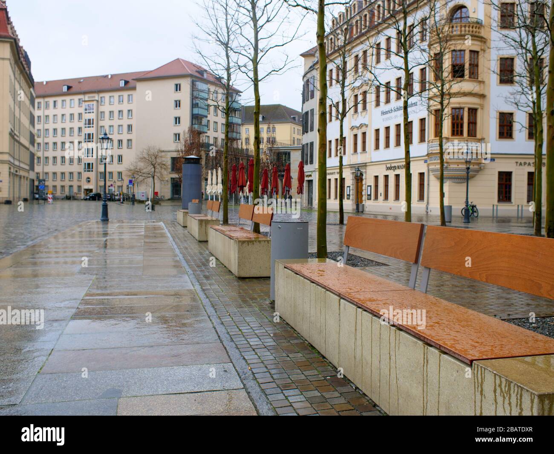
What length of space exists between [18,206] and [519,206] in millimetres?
42635

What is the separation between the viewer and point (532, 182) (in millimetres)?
39000

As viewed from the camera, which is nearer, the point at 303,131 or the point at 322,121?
the point at 322,121

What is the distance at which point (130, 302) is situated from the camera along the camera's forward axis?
7.23m

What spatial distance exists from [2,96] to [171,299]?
6050cm

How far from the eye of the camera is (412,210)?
4175 centimetres

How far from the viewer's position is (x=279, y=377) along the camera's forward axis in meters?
4.32

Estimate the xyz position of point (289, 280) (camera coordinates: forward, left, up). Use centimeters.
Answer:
(585, -13, -55)

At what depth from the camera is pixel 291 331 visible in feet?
19.0

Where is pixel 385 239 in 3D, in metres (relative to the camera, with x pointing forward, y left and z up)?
(5.72, -1.08, -0.12)

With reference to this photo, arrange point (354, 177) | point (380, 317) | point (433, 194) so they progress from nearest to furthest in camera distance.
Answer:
point (380, 317) → point (433, 194) → point (354, 177)

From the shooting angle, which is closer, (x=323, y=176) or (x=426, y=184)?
(x=323, y=176)

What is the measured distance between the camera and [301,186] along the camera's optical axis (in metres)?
20.6

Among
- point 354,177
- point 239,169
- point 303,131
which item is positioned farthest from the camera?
point 303,131

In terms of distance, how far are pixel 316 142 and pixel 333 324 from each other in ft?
181

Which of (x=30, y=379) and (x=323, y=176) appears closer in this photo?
(x=30, y=379)

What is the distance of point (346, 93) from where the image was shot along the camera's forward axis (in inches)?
2071

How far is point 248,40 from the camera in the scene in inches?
620

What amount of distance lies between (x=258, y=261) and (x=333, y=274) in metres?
4.04

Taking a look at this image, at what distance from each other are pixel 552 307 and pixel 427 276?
3408mm

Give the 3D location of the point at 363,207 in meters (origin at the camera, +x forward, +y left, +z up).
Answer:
(48.41, -7.36, 1.63)

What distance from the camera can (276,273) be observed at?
6.47 m

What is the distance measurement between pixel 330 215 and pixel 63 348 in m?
37.0
